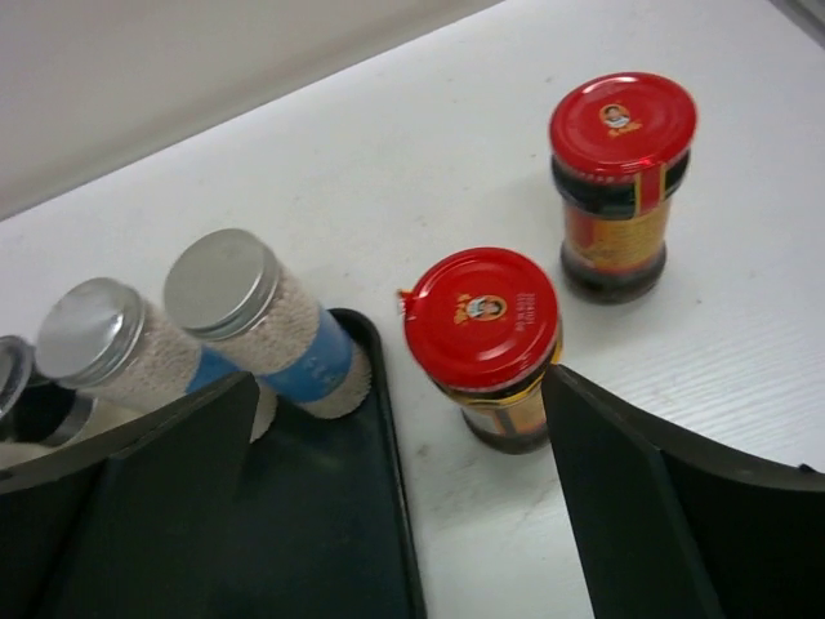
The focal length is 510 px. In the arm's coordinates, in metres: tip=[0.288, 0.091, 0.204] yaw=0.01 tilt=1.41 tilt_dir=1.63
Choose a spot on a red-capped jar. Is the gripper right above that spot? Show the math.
Red-capped jar: at (484, 319)
Going straight down, the gripper lands at: (505, 496)
Gap right in the image ≈ 0.019 m (measured in the arm's xy plane; from this camera angle, the point appears left of the landing spot)
Gap up in the image ≈ 0.044 m
Image right, in the arm's axes = (cos(yaw), sin(yaw)) = (cos(0.01), sin(0.01)) = (1.000, 0.010)
Image up, in the arm's axes = (-sin(yaw), cos(yaw)) = (-0.010, 1.000)
Move = gap right * image right + gap up * image up = 0.019 * (1.000, 0.010) + 0.044 * (-0.010, 1.000) = (0.019, 0.044) m
Goal = tip + move = (0.288, 0.091) + (0.019, 0.044) = (0.307, 0.135) m
Length of the move = sqrt(0.019^2 + 0.044^2) = 0.048 m
Lined up (within 0.02 m)? 0.048 >= 0.02, so no
